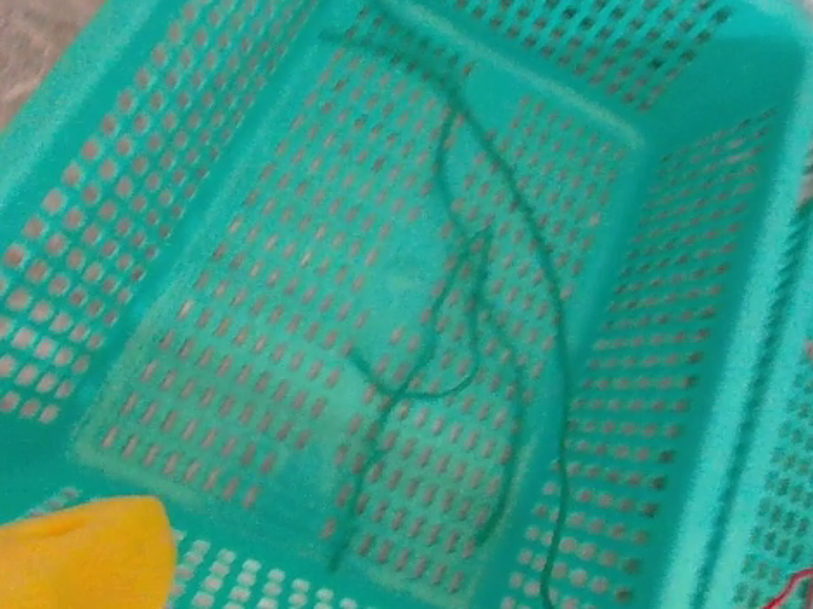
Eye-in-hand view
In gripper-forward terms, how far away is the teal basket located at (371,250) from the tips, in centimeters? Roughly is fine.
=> 24 cm.
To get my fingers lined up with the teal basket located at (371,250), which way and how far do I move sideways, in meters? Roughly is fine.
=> Just about 0.07 m left.
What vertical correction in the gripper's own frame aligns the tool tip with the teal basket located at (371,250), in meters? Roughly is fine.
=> The gripper should go 0.06 m down.
